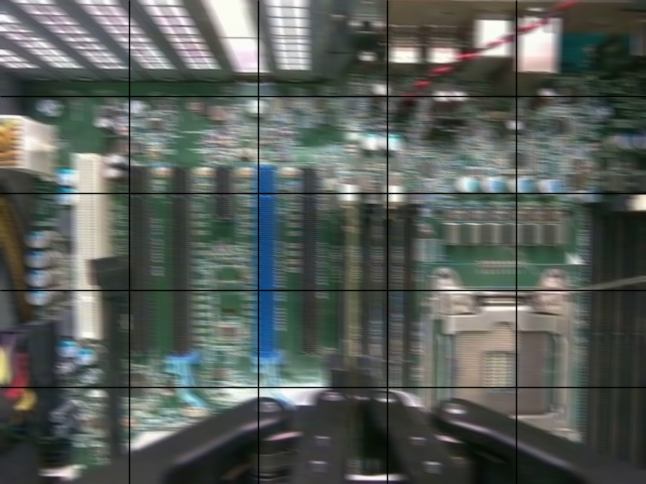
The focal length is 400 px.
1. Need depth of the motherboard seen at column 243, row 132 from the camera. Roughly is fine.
The distance between the lens and the motherboard seen at column 243, row 132 is 19 cm.
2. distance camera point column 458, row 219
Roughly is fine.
Point column 458, row 219 lies at roughly 20 cm from the camera.
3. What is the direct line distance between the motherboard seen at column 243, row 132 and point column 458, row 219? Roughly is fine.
The real-world distance between the motherboard seen at column 243, row 132 and point column 458, row 219 is approximately 11 cm.
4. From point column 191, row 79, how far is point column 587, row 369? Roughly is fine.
The straight-line distance between point column 191, row 79 and point column 587, row 369 is 24 cm.
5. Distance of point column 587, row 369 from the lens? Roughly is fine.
In camera coordinates, point column 587, row 369 has a depth of 20 cm.
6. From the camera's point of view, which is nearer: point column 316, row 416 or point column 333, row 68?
Between point column 316, row 416 and point column 333, row 68, the one that comes first in depth is point column 316, row 416.
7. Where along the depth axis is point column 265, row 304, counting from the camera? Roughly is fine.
In camera coordinates, point column 265, row 304 has a depth of 19 cm.
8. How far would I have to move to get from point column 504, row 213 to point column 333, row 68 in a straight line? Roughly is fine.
Straight-line distance, point column 504, row 213 to point column 333, row 68: 11 cm.
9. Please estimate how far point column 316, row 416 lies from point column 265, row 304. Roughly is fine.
Between point column 316, row 416 and point column 265, row 304, the distance is 10 cm.
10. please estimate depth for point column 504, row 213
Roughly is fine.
The image puts point column 504, row 213 at a depth of 20 cm.
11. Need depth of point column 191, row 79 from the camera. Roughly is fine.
The distance between the lens and point column 191, row 79 is 19 cm.
